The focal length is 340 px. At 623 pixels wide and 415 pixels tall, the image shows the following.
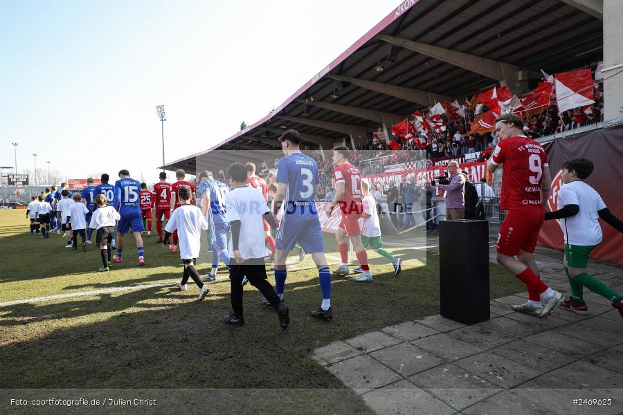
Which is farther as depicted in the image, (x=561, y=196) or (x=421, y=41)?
(x=421, y=41)

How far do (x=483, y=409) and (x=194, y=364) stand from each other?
2218 mm

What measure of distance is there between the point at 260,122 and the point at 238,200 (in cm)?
2291

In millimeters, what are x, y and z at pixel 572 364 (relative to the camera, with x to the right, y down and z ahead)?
(2137, 1282, 2799)

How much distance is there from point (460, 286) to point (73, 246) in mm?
11546

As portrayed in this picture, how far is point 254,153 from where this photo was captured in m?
35.4

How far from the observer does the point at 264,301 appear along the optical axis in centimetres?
454

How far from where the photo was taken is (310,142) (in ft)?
104

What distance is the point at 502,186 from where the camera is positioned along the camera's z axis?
4.03 meters

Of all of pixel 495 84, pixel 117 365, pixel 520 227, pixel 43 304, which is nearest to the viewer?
pixel 117 365

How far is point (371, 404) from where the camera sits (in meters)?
2.31

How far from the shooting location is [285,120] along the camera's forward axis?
25.8 meters

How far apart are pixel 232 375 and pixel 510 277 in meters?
5.02

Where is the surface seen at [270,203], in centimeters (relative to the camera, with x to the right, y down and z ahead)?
(-117, -13, 970)

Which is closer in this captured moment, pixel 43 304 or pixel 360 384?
pixel 360 384

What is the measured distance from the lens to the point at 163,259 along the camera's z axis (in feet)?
27.1

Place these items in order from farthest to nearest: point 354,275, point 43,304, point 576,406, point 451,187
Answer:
point 451,187, point 354,275, point 43,304, point 576,406

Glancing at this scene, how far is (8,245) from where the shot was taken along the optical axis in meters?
12.1

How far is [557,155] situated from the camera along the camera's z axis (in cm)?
782

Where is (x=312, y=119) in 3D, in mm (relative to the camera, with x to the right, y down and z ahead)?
(79, -6724, 26078)

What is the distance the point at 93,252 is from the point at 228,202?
8119 mm

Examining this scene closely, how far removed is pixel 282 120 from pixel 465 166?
53.3ft

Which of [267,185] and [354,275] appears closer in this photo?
[354,275]
